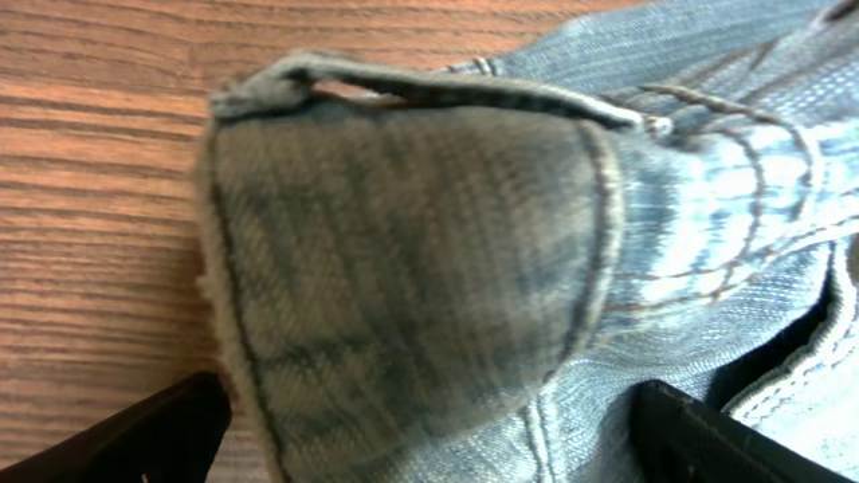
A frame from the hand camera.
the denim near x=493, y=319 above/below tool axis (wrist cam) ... Up by 2 cm
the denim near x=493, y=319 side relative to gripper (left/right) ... Right
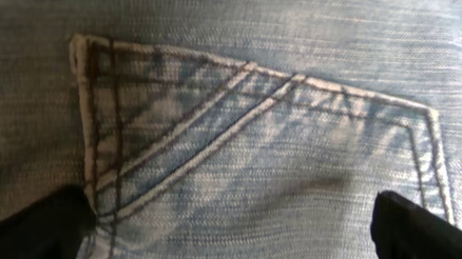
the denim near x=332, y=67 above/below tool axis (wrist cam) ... Up by 3 cm
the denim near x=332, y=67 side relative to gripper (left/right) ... Right
